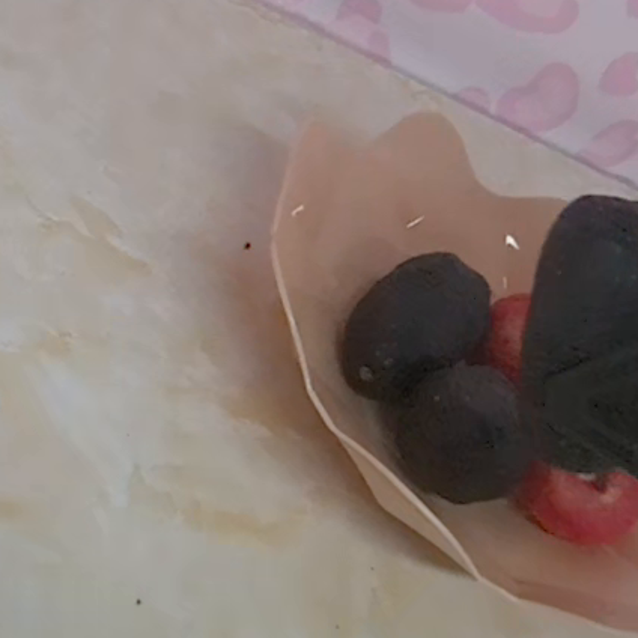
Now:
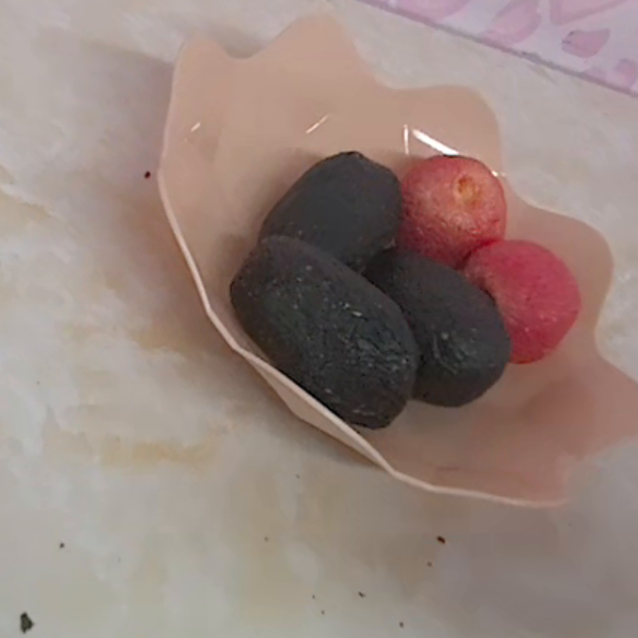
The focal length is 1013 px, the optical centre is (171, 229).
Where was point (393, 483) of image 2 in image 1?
[471, 588]
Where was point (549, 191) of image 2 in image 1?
hidden
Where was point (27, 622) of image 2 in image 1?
out of view
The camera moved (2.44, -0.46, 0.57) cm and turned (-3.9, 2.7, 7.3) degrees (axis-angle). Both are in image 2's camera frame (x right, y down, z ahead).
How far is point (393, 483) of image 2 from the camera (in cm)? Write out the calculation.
Match in image 1: (471, 588)
Lens distortion: small, but non-square pixels can throw off triangulation
Estimated depth ≈ 44.6 cm
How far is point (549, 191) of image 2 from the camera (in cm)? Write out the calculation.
Match in image 1: hidden, so can't triangulate
Estimated depth ≈ 66.0 cm
